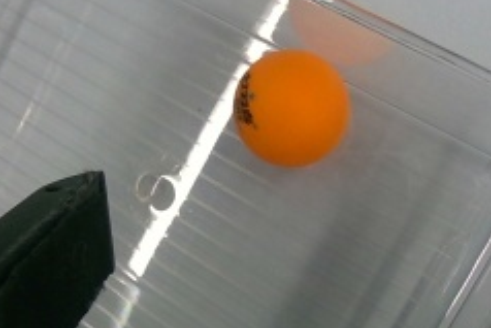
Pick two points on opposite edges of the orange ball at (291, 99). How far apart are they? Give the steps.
Actual size ≈ 3.7 cm
Opposite edges: (291, 50), (291, 166)
Size in pixels = 166 − 50 = 116 px
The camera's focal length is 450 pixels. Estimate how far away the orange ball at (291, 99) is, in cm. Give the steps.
Distance = focal length × actual size / size in pixels = 450 × 3.7 / 116 = 14.4 cm
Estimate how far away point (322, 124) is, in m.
0.138
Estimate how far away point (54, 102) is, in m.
0.200
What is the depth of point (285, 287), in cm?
17.6
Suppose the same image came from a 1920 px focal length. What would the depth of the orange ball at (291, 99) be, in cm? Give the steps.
Distance = focal length × actual size / size in pixels = 1920 × 3.7 / 116 = 61.2 cm
